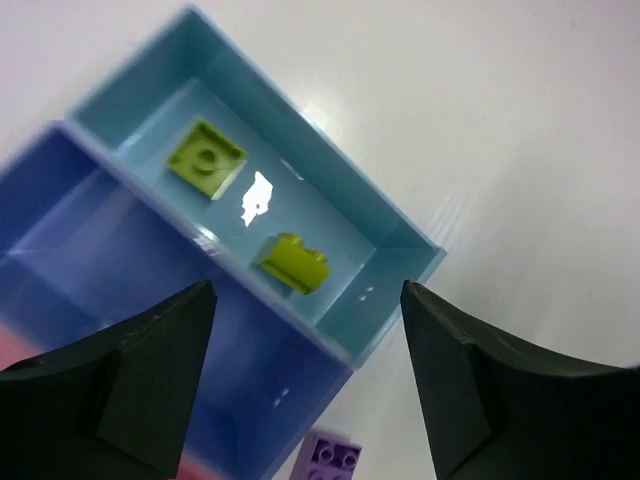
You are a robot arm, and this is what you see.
Looking at the point at x=391, y=449 and the light blue bin @ x=400, y=244, the camera sits closer to the light blue bin @ x=400, y=244.
The blue-violet bin @ x=109, y=270 has a depth from the camera of 22 centimetres.
Measured point to point, the point at x=391, y=449 and the point at x=92, y=407 are 24 centimetres apart.
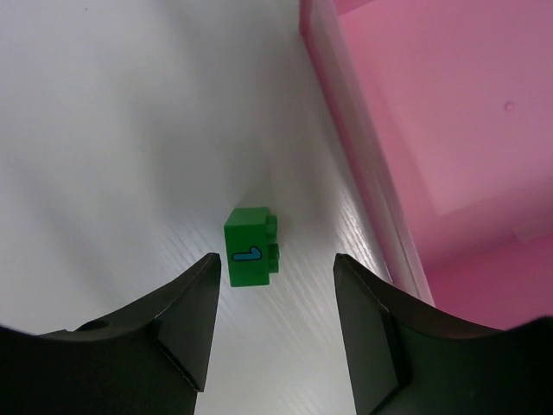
The dark green lego @ x=249, y=257 has a depth from the camera of 16 centimetres.
Measured point to point, the wide pink bin @ x=433, y=130 and the dark green lego @ x=249, y=257 are 11 centimetres apart.
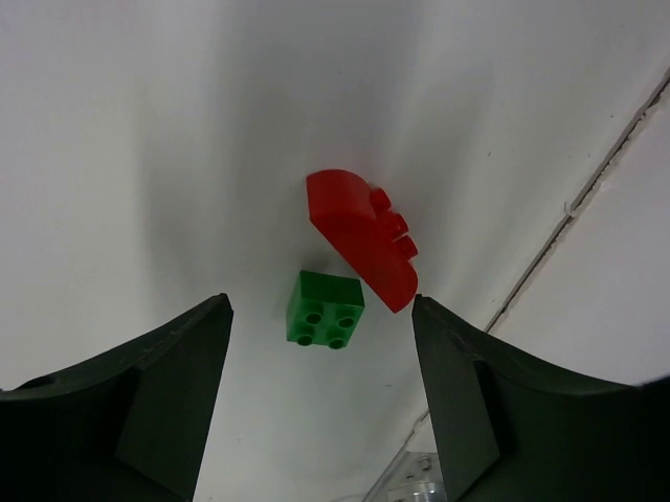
The red curved lego @ x=361, y=235 has a depth from the camera of 15 centimetres.
Measured point to point, the point at x=274, y=441 and the dark green lego @ x=326, y=309 are 17 centimetres apart.
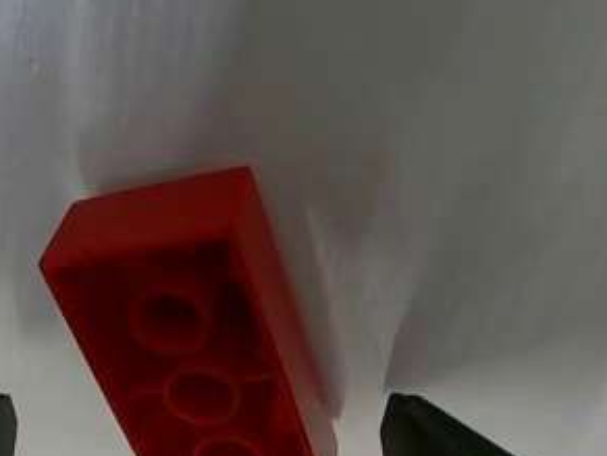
The red lego @ x=196, y=348 has a depth from the camera of 13 centimetres.
Measured point to point, the red lego @ x=196, y=348 and the point at x=169, y=86 are 4 centimetres apart.
